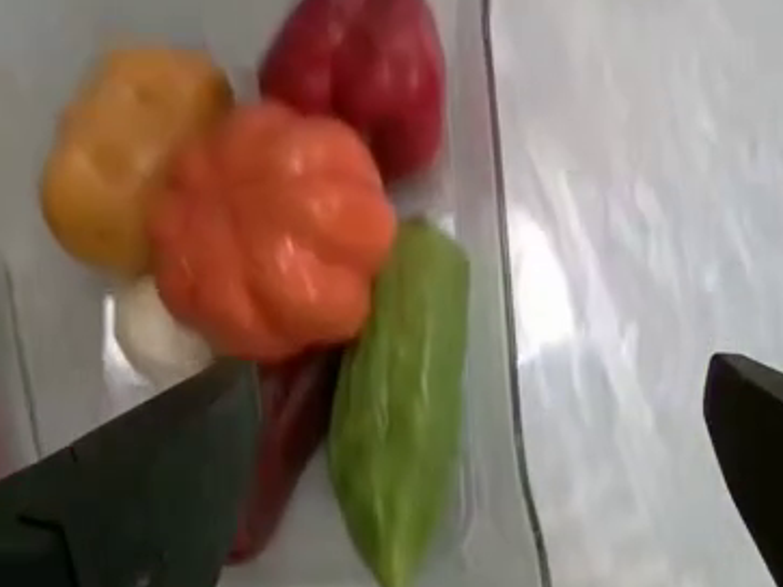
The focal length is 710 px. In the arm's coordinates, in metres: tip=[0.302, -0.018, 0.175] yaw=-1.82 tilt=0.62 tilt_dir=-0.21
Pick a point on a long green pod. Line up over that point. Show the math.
Long green pod: pixel (400, 398)
Spot straight below the gripper: (455, 427)
Error right in the image ~ -0.020 m
Error up in the image ~ 0.009 m
Image right, in the arm's axes = (cos(yaw), sin(yaw)) = (cos(-1.82), sin(-1.82)) = (-0.247, -0.969)
Image up, in the arm's axes = (-sin(yaw), cos(yaw)) = (0.969, -0.247)
Move = error right * image right + error up * image up = -0.020 * (-0.247, -0.969) + 0.009 * (0.969, -0.247) = (0.014, 0.017) m
New position = tip + move = (0.302, -0.018) + (0.014, 0.017) = (0.316, -0.001) m
Distance to move = sqrt(0.014**2 + 0.017**2) = 0.022 m
Lined up before the move (within 0.02 m)? 0.022 >= 0.02, so no
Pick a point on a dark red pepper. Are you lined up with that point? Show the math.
Dark red pepper: pixel (359, 65)
Spot straight below the gripper: (455, 427)
Error right in the image ~ -0.034 m
Error up in the image ~ 0.123 m
Image right, in the arm's axes = (cos(yaw), sin(yaw)) = (cos(-1.82), sin(-1.82)) = (-0.247, -0.969)
Image up, in the arm's axes = (-sin(yaw), cos(yaw)) = (0.969, -0.247)
Move = error right * image right + error up * image up = -0.034 * (-0.247, -0.969) + 0.123 * (0.969, -0.247) = (0.128, 0.003) m
New position = tip + move = (0.302, -0.018) + (0.128, 0.003) = (0.430, -0.015) m
Distance to move = sqrt(0.128**2 + 0.003**2) = 0.128 m
Lined up (within 0.02 m)? 0.128 >= 0.02, so no
